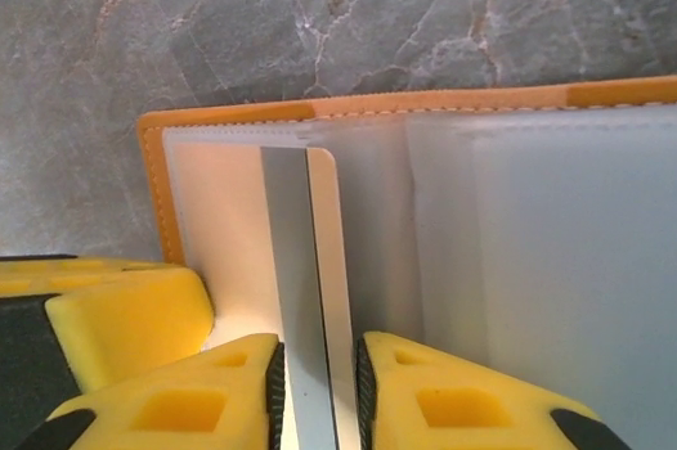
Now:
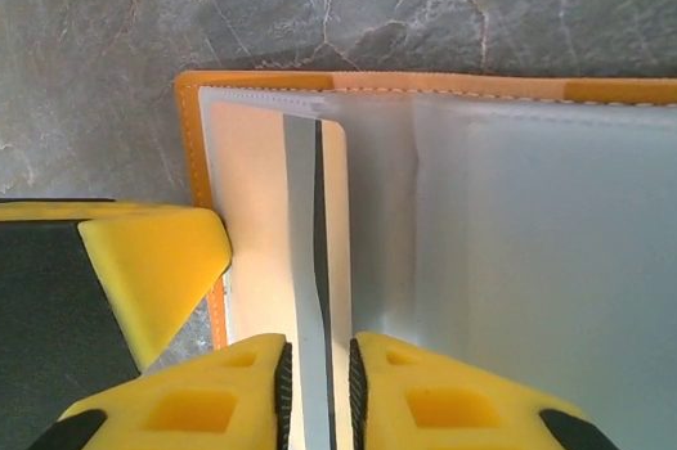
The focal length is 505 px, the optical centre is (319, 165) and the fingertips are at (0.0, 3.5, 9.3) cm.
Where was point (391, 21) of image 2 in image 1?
[392, 66]
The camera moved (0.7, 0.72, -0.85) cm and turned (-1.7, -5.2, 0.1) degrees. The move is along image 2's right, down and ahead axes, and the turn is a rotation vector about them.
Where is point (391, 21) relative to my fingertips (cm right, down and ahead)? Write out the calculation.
In image 1: (392, 66)
Lens distortion: small
Without the rotation = (392, 66) rotated by (1.7, 5.2, -0.1) degrees = (440, 48)
Shift in x = 440 − 391 = 49 px
Pixels from centre = 440 − 319 = 121 px
Depth = (focal length × move right − pixels from centre × move ahead) ÷ shift = (505 × 0.7 − 121 × (-0.85)) ÷ 49 = (353.5 − (-102.85)) ÷ 49 = 456.35 ÷ 49 = 9.3 cm
Right of the camera = (x − centre x) × depth ÷ focal length = (391 − 319) × 9.3 ÷ 505 = 1.3 cm
Down from the camera = (y − centre y) × depth ÷ focal length = (21 − 165) × 9.3 ÷ 505 = -2.7 cm
From the fingertips = (right, down, depth) − fingertips = (1.3, -2.7, 9.3) − (0.0, 3.5, 9.3) = (1.3, -6.2, 0.0) cm
Is that point where the fingertips would close? no
